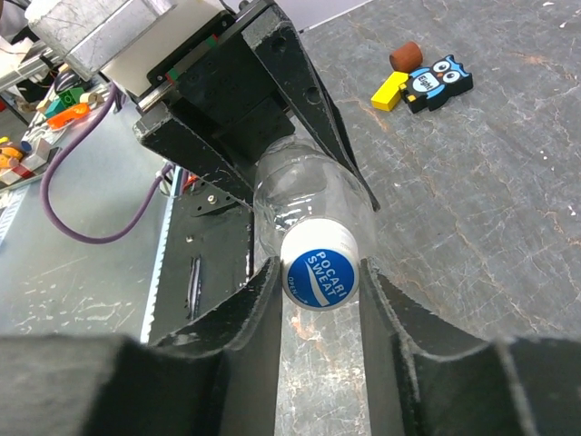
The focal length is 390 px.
Horizontally, relative to the white cap @ (319,247), is the owl sticker left or right in the picture? Answer: right
Depth relative to the camera, the white cap @ (319,247) vs the owl sticker: closer or farther? Answer: closer
Against the bottle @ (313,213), is the owl sticker positioned right or left in this shot? Answer: right
Image-space vertical direction needed to move the bottle onto the owl sticker: up or down? Answer: up
The owl sticker remains still. In the picture, must the white cap @ (319,247) travel down or up to get to it? Answer: up
